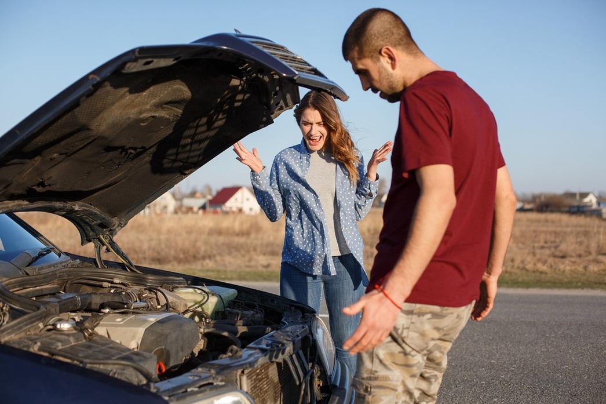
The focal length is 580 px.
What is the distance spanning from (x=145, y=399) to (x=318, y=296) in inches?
87.4

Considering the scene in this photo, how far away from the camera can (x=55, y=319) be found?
267cm

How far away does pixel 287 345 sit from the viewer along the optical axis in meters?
2.81

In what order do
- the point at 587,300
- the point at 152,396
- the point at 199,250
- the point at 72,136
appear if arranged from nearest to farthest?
1. the point at 152,396
2. the point at 72,136
3. the point at 587,300
4. the point at 199,250

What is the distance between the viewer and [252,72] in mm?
3191

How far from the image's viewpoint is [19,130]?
254 cm

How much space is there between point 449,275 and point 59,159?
2159 millimetres

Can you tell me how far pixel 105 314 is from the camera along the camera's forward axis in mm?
3002

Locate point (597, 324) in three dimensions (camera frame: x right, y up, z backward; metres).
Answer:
(3.55, -1.48, -6.99)

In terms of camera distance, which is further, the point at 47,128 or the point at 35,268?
the point at 35,268

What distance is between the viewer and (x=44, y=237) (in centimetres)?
413

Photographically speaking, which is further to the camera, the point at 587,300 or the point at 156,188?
the point at 587,300

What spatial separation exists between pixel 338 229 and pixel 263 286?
6.50 m

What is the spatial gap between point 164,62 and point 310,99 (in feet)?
5.73

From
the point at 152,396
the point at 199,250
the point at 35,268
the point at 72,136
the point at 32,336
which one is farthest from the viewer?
the point at 199,250

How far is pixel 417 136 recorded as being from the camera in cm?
218

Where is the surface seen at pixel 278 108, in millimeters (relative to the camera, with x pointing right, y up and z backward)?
(-153, 596, -3682)

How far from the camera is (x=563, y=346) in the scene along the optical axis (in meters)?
5.99

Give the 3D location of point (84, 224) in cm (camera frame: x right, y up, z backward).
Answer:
(-153, -16, -405)

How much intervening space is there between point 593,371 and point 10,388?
15.5ft

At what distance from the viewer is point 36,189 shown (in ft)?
11.0

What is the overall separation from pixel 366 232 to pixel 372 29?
64.6 ft

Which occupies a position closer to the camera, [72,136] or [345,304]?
[72,136]
